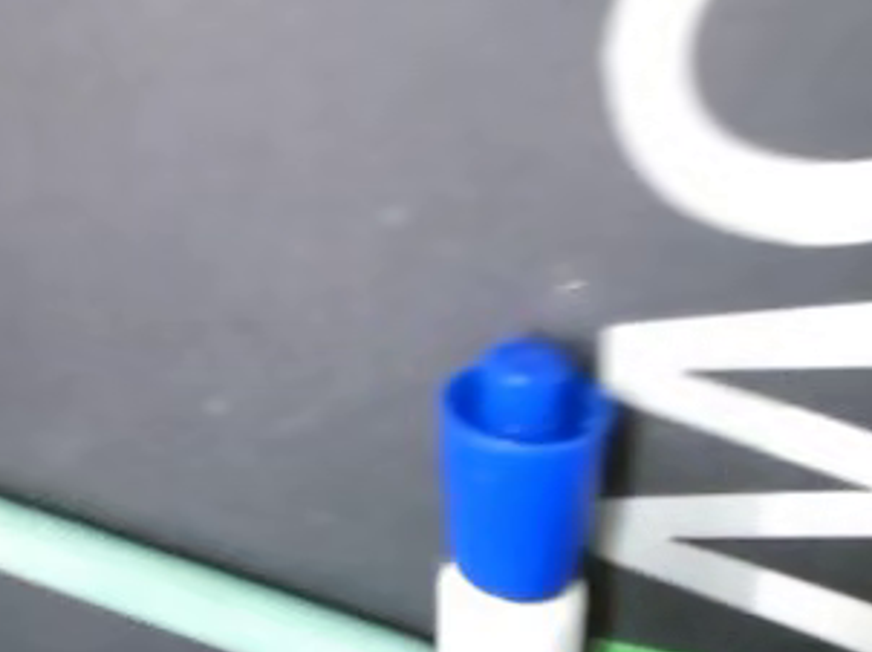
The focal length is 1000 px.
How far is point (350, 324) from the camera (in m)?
0.125
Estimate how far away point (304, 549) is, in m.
0.143
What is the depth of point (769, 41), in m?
0.097
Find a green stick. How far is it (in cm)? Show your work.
Position in the image: (177, 578)
Edge pixels: (163, 630), (188, 559)
Size in pixels = √((188 − 163)² + (630 − 559)²) = 75 px
Physical size ≈ 1.1 cm
Distance = focal length × physical size / size in pixels = 1000 × 1.1 / 75 = 14.7 cm
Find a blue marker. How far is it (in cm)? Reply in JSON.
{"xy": [526, 489], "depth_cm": 10.6}
